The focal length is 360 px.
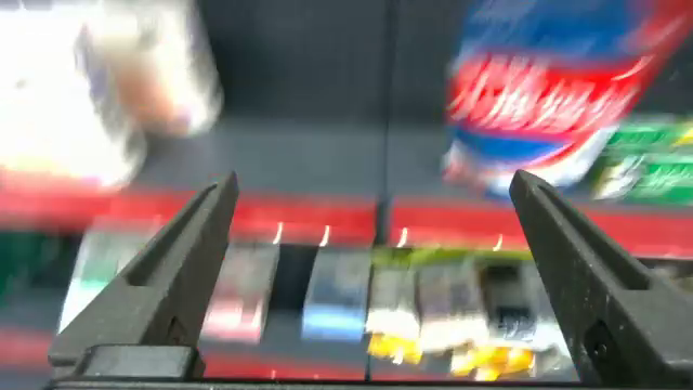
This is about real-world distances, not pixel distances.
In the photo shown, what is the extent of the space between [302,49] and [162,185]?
311 millimetres

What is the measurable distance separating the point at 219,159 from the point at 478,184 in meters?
0.29

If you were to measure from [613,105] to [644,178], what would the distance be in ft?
0.34

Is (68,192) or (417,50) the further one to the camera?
(417,50)

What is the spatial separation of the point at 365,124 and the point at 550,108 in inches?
9.67

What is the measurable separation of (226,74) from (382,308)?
50.6 cm

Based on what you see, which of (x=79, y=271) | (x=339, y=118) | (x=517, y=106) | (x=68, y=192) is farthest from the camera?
(x=79, y=271)

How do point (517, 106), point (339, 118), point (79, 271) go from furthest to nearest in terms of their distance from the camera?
point (79, 271) > point (339, 118) > point (517, 106)

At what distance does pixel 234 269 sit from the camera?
748mm

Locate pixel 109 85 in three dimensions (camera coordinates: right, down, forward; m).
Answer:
(-0.238, -0.114, 0.365)

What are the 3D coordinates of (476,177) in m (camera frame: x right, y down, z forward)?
(0.129, -0.019, 0.341)

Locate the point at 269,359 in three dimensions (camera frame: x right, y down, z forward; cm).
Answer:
(-13.5, 29.9, 65.8)

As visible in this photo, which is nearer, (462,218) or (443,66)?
(462,218)

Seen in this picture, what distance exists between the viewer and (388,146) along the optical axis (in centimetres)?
43.7

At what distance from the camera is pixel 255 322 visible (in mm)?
670

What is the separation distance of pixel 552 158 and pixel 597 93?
0.06 metres

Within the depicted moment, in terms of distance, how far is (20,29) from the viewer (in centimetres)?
29.1

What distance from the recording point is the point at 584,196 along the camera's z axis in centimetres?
34.2

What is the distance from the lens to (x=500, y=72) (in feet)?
0.92

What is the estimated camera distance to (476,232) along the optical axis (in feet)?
1.12

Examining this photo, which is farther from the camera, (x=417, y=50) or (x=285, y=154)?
(x=417, y=50)

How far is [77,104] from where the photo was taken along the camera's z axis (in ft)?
1.05

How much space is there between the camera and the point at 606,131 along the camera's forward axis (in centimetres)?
29.0
